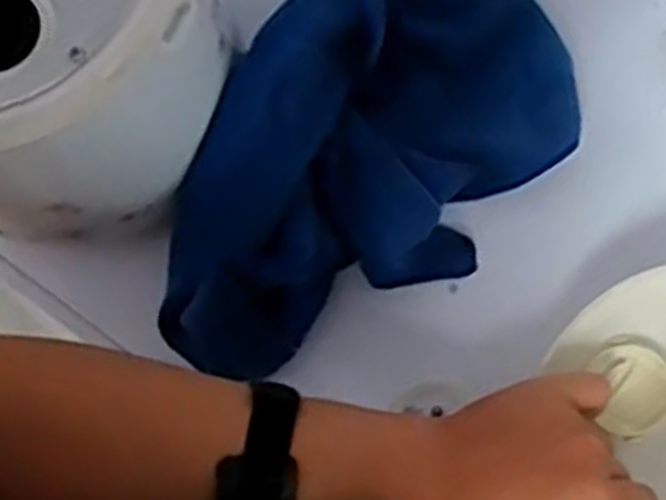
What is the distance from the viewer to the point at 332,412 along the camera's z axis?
47.3 cm

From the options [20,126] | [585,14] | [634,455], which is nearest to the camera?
[20,126]

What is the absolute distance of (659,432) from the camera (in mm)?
539

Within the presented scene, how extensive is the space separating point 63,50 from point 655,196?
0.35 m

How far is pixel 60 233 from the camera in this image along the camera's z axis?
0.59 meters

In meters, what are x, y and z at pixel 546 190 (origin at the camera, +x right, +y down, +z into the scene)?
(0.135, -0.038, 0.622)

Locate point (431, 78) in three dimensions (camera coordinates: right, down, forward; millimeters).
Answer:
(61, -104, 612)

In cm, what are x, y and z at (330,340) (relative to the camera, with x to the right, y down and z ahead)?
(-0.1, 5.6, 61.1)

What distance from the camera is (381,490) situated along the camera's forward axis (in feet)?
1.52

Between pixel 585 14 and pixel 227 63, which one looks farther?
pixel 585 14

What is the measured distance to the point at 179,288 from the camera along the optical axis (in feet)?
1.87

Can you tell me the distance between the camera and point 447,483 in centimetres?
46.5

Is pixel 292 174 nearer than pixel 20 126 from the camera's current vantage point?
No

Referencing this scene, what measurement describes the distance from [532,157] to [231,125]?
0.586 feet

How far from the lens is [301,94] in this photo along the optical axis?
580mm

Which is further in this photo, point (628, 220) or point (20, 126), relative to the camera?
point (628, 220)

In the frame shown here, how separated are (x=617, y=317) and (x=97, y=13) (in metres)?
0.31

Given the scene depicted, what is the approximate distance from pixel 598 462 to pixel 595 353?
0.09m

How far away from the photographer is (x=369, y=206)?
59.4 cm

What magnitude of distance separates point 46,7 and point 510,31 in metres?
0.27

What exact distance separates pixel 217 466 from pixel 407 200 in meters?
0.22

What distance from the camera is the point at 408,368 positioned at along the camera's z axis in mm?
604

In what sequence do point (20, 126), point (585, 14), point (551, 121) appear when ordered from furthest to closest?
point (585, 14), point (551, 121), point (20, 126)
